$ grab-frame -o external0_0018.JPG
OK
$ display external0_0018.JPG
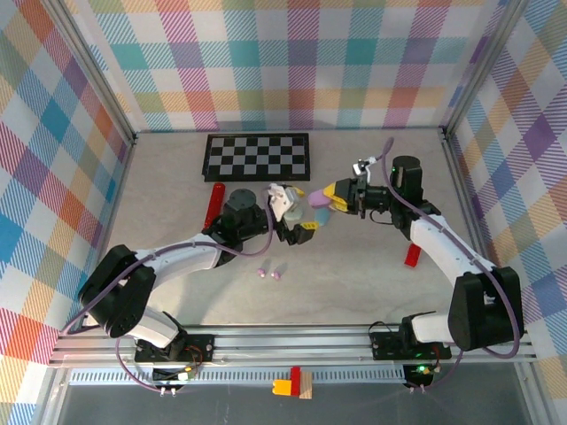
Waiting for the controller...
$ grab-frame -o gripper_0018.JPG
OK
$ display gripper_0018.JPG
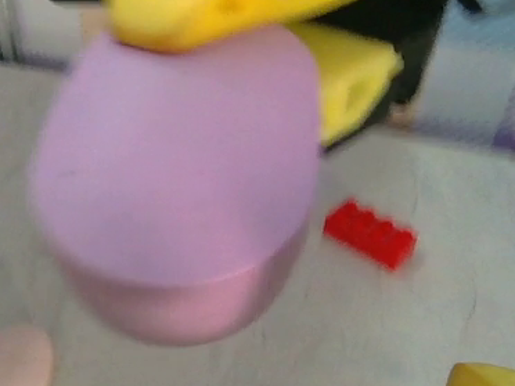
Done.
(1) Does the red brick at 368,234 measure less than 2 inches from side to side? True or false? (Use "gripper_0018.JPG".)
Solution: true
